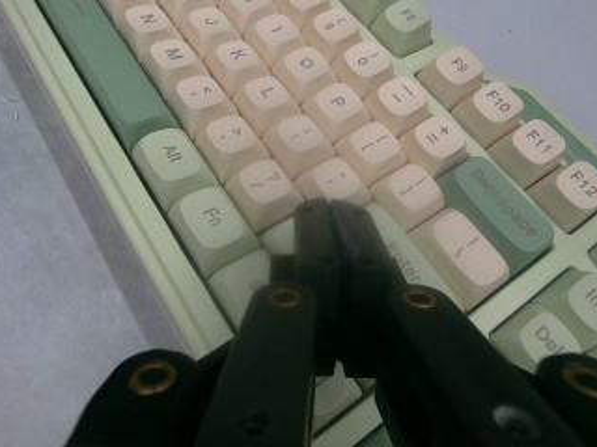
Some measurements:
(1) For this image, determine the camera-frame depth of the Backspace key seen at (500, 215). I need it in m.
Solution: 0.119 meters.
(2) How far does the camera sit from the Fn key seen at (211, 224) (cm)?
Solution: 10.9 centimeters.
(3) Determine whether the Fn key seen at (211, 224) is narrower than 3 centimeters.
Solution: Yep.
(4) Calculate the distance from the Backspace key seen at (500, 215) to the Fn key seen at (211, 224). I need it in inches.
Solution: 3.3 inches.
